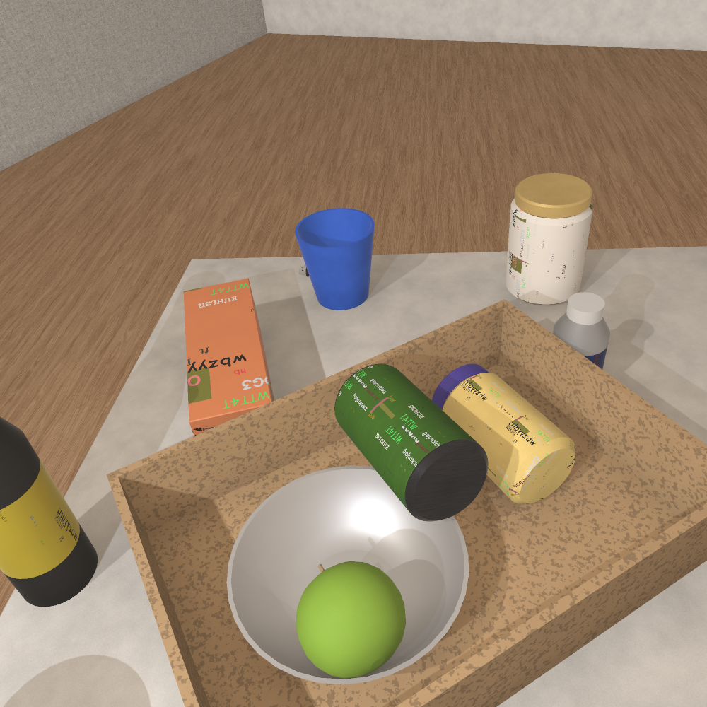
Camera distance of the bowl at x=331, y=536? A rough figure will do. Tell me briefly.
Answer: Around 50 cm.
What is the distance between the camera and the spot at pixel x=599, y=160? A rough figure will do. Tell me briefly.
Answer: Estimated at 240 cm.
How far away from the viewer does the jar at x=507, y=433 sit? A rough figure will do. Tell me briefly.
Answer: Approximately 49 cm.
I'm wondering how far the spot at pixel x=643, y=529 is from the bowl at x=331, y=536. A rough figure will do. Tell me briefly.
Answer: Estimated: 24 cm.
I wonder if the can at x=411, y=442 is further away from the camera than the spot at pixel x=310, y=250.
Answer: No.
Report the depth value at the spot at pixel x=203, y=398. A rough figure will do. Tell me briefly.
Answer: About 55 cm from the camera.
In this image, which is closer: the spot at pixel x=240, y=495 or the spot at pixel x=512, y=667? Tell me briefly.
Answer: Going with the spot at pixel x=512, y=667.
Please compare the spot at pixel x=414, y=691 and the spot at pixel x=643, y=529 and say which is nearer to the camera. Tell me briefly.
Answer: The closer one is the spot at pixel x=414, y=691.
